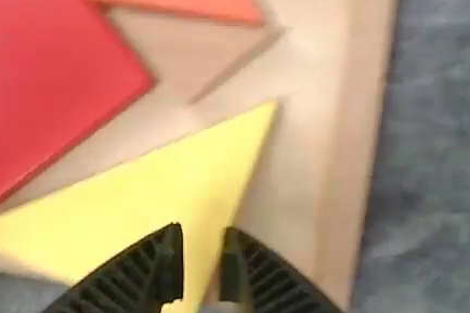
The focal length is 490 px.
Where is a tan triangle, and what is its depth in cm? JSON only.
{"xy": [191, 54], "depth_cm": 14.6}
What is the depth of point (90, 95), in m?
0.146
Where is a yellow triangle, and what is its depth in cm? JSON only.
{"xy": [63, 234], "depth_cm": 15.1}
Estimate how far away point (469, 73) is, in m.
0.142
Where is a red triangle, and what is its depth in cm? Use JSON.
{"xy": [61, 72], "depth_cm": 14.7}
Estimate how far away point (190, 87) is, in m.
0.148
